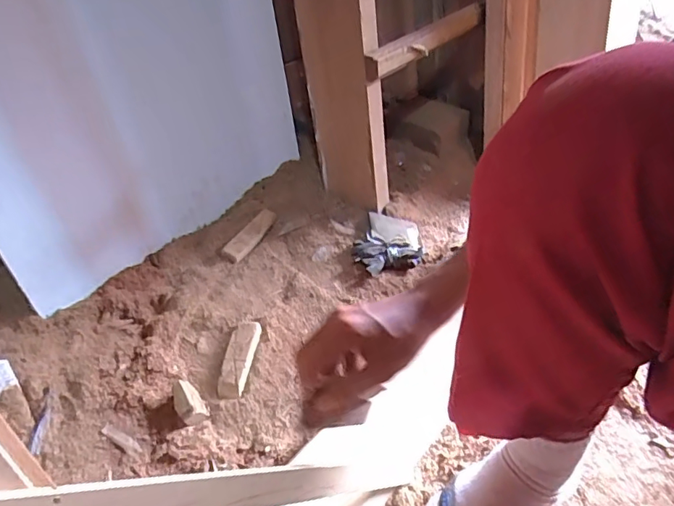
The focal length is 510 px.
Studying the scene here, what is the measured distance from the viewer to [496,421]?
395 millimetres

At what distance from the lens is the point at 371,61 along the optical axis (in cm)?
74.9

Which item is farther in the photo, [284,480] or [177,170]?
[177,170]

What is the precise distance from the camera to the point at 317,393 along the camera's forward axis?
45.9cm

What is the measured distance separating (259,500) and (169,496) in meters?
0.094

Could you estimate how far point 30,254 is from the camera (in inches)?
28.41

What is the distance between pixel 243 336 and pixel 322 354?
28.6 cm

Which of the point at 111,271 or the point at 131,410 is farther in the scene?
the point at 111,271

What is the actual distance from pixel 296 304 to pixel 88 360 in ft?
0.993

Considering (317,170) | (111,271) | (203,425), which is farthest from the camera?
(317,170)

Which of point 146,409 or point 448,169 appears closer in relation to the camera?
point 146,409

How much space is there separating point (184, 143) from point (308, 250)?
0.903 feet

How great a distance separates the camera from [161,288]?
2.733 ft

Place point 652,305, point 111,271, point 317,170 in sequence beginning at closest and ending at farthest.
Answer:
1. point 652,305
2. point 111,271
3. point 317,170

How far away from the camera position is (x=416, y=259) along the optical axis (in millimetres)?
856

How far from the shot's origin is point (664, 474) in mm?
629

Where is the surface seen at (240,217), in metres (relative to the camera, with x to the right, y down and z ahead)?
(-0.177, -0.066, 0.945)

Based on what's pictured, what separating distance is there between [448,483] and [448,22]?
709mm

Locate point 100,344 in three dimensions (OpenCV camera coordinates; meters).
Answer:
(-0.339, 0.132, 0.734)

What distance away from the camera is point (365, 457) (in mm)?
606

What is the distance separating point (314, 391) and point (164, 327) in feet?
1.230

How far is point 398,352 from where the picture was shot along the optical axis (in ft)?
1.537

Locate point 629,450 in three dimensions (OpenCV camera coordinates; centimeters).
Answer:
(37.2, 25.1, 65.2)
